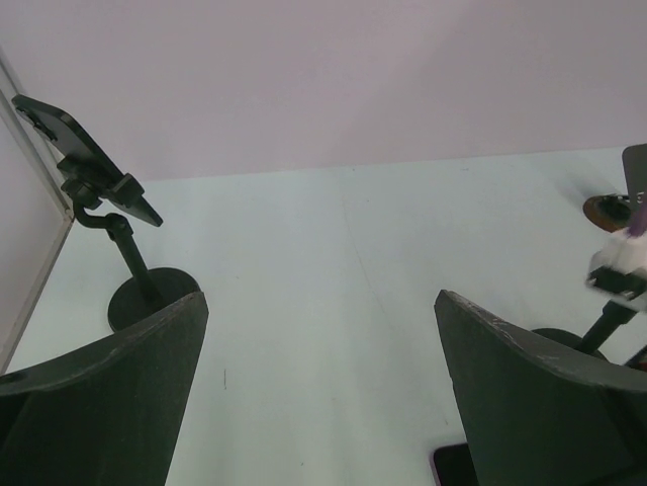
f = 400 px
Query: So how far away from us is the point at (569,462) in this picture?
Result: 7.1 centimeters
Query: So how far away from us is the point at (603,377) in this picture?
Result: 6.8 centimeters
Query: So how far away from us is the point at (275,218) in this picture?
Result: 62.3 centimeters
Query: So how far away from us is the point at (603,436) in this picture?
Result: 6.2 centimeters
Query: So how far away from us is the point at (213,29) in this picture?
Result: 53.3 centimeters
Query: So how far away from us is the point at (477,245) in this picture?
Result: 58.6 centimeters
